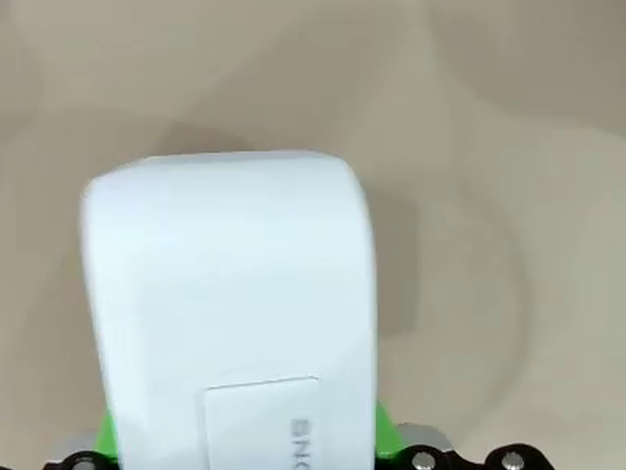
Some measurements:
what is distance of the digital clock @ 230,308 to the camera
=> I'd say 3.6 inches.
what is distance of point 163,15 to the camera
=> It's roughly 5.8 inches from the lens.
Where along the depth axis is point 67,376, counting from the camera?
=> Maybe 6.4 inches.
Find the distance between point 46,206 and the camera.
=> Around 6.0 inches.
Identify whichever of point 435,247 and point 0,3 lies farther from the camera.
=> Point 435,247.
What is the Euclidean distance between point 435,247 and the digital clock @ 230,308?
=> Around 3.9 inches.
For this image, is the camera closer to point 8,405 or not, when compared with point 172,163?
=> no
